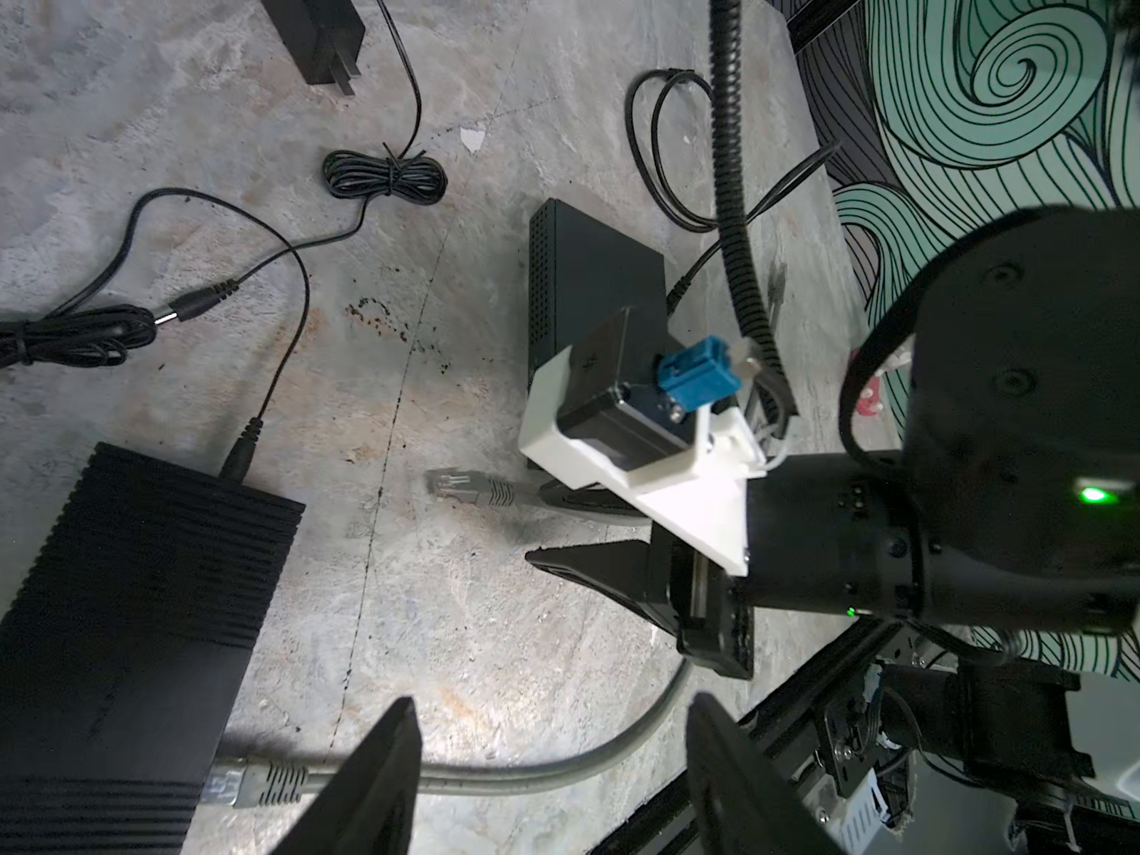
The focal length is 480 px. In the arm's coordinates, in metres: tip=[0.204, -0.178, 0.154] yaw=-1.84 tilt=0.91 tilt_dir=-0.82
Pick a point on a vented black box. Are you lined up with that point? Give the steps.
Vented black box: at (76, 743)
Going straight down, the gripper lands at: (359, 644)
Error right in the image ~ -0.084 m
Error up in the image ~ -0.018 m
Image right, in the arm's axes = (cos(yaw), sin(yaw)) = (cos(-1.84), sin(-1.84)) = (-0.266, -0.964)
Image up, in the arm's axes = (-sin(yaw), cos(yaw)) = (0.964, -0.266)
Move = error right * image right + error up * image up = -0.084 * (-0.266, -0.964) + (-0.018) * (0.964, -0.266) = (0.005, 0.086) m
Target = tip + move = (0.204, -0.178) + (0.005, 0.086) = (0.209, -0.092) m
Distance to move = sqrt(0.005**2 + 0.086**2) = 0.086 m
Lined up (within 0.02 m)? 0.086 >= 0.02, so no
